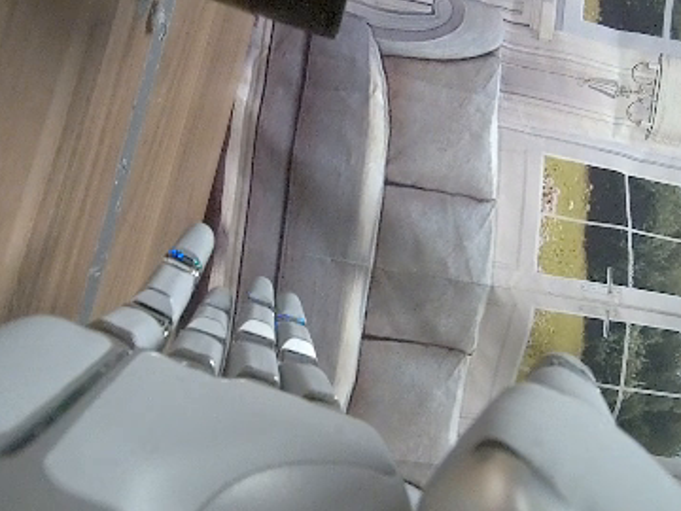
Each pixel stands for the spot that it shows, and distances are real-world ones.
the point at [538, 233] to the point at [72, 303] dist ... 20.4in
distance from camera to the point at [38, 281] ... 7.6in
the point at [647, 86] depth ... 24.3in
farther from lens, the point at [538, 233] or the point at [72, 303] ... The point at [538, 233]
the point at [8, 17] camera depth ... 5.6in
